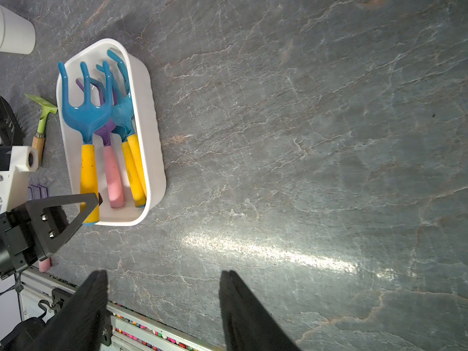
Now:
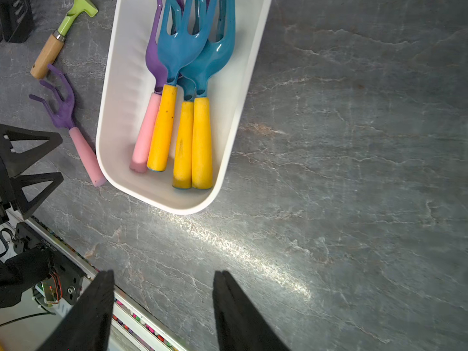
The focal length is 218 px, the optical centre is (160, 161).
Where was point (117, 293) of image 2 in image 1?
[137, 317]
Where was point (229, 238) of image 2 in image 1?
[191, 230]
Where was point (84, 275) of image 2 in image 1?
[111, 314]
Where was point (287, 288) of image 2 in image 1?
[244, 251]
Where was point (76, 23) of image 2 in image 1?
[48, 121]
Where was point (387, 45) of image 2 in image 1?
[222, 52]
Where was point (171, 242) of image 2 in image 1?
[156, 253]
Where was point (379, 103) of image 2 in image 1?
[235, 89]
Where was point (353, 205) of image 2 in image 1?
[253, 164]
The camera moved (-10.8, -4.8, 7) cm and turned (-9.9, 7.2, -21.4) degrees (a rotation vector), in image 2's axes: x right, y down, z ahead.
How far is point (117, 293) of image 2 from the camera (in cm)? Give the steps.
In image 1: (137, 317)
Lens distortion: small, but non-square pixels can throw off triangulation
Estimated depth ≈ 36.5 cm
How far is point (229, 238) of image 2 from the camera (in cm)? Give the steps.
In image 1: (191, 230)
Lens distortion: small, but non-square pixels can throw off triangulation
Estimated depth ≈ 27.2 cm
